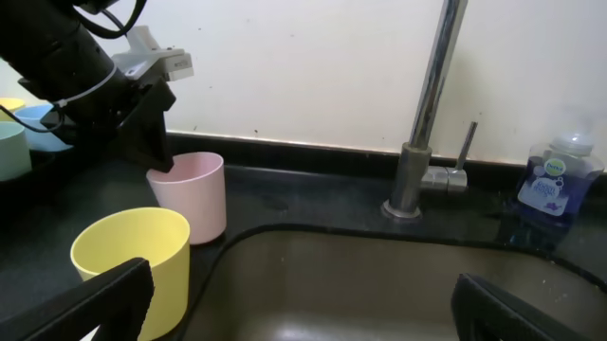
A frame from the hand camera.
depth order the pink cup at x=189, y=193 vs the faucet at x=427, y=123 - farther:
faucet
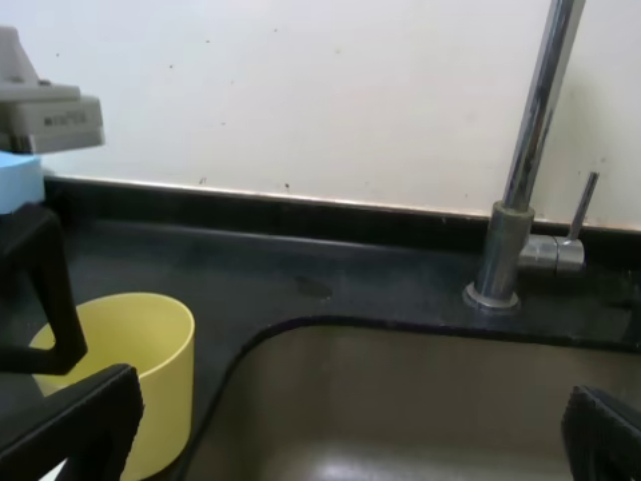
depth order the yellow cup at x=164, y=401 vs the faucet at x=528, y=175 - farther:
faucet
